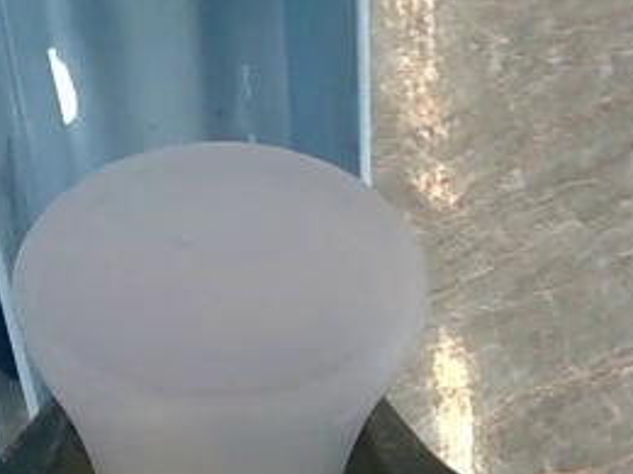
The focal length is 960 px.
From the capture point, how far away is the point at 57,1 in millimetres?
222

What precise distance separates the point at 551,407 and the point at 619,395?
0.02 metres

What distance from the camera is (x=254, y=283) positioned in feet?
0.36

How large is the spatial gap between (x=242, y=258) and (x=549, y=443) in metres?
0.25

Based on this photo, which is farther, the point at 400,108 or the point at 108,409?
the point at 400,108

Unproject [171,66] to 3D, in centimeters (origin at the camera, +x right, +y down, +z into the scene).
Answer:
(-3.6, -4.2, 23.6)

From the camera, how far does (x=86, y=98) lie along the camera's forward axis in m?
0.23

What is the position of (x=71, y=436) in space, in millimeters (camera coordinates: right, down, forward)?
(-29, 24, 110)

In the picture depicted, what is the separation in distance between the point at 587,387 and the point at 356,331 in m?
0.24

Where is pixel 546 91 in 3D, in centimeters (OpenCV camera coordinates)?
(6.2, -3.9, 26.7)

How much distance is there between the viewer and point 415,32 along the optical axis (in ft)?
0.82

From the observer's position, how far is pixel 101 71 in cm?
23.2

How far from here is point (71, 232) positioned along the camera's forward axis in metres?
0.11

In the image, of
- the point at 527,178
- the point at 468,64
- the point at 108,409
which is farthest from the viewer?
the point at 527,178

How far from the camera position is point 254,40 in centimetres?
23.7

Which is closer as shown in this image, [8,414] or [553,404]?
[8,414]

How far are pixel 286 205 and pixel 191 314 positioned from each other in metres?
0.02

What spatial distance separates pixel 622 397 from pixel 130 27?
8.15 inches

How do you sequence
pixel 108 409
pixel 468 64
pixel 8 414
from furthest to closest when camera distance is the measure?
pixel 468 64
pixel 8 414
pixel 108 409

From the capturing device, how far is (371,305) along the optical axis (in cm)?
10.9

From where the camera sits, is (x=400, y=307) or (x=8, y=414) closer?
(x=400, y=307)

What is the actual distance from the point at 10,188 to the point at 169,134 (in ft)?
0.17

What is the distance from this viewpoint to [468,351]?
0.30 metres
